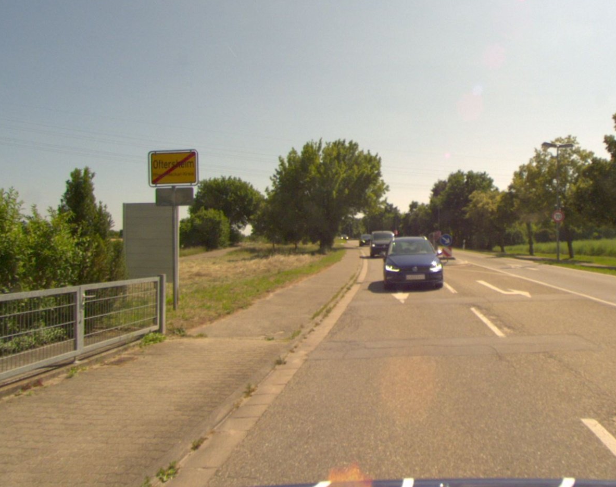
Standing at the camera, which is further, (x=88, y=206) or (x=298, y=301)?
(x=298, y=301)

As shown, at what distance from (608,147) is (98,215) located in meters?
25.0

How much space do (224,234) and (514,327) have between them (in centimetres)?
7076

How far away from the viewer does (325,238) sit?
59.4m

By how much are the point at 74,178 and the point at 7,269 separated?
76.0 inches

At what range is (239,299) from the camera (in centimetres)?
1319

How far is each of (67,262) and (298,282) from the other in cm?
995

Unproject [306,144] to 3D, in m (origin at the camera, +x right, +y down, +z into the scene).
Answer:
(0.34, -11.34, 55.67)

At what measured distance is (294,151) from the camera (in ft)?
181

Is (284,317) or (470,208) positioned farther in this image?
(470,208)

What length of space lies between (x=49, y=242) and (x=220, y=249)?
68.3 meters

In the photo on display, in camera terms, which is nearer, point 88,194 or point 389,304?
point 88,194

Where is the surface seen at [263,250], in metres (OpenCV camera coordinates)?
(-5.26, 0.92, 66.19)

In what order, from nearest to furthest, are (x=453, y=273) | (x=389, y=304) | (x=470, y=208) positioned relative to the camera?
(x=389, y=304), (x=453, y=273), (x=470, y=208)

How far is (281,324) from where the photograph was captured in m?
9.57

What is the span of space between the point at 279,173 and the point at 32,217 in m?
50.2

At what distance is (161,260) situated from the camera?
37.1 ft

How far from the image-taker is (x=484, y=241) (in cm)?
5604

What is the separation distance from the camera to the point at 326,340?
7.98m

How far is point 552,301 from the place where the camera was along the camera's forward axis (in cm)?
1036

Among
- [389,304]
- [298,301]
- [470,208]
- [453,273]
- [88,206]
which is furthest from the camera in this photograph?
[470,208]

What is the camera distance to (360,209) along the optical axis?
2190 inches

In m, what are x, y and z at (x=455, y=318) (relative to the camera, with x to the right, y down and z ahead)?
(3.02, 1.52, 9.19)
